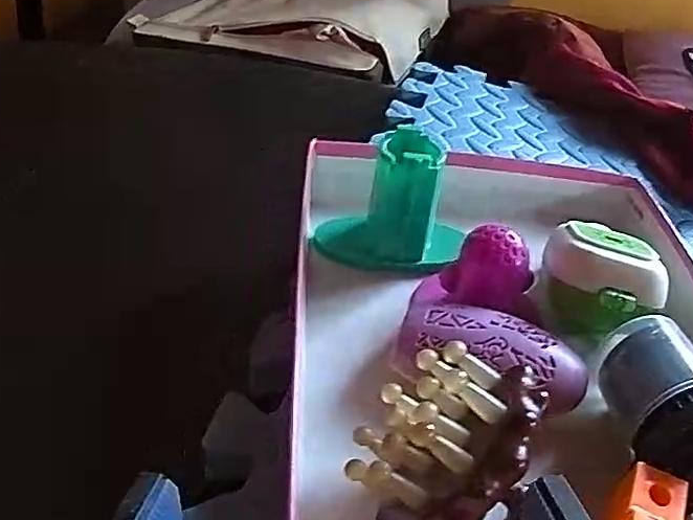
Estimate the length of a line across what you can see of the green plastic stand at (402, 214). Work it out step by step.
Real size ~ 6.6 cm
Edge pixels: (364, 270), (445, 152)
Size in the image = sqrt((445 - 364)**2 + (270 - 152)**2) = 143 px
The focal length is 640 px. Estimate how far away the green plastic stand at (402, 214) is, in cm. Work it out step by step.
Distance from the camera = focal length * real size / size in the image = 640 * 6.6 / 143 = 29.5 cm
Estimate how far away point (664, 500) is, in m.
0.18
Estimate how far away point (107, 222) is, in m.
0.33
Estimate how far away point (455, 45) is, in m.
0.76
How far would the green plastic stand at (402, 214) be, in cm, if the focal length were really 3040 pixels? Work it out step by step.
Distance from the camera = focal length * real size / size in the image = 3040 * 6.6 / 143 = 140.3 cm
